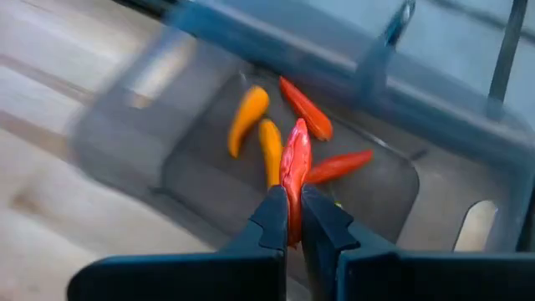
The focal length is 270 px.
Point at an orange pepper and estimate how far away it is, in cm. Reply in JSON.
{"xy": [318, 122], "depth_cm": 20.6}
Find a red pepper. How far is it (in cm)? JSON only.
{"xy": [338, 165], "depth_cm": 19.6}
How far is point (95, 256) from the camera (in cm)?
18.1
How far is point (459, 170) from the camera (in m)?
0.207
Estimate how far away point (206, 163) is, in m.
0.204
